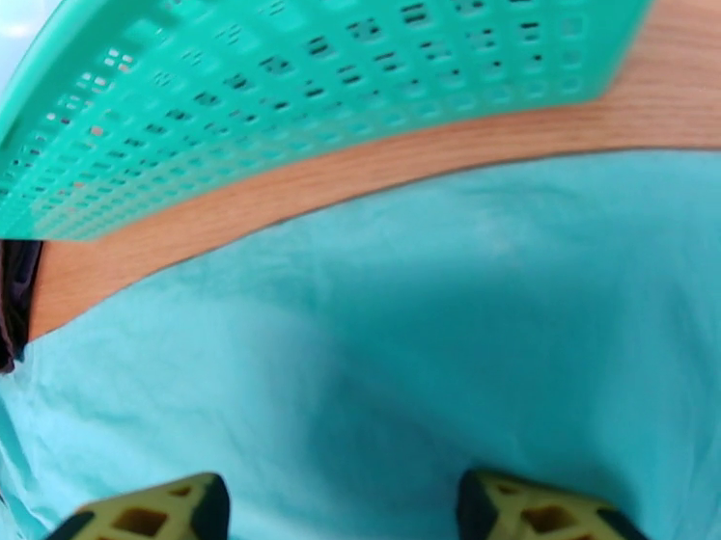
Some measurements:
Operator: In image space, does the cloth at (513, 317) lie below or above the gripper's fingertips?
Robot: Above.
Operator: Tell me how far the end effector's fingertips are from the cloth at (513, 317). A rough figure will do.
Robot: About 57 mm.
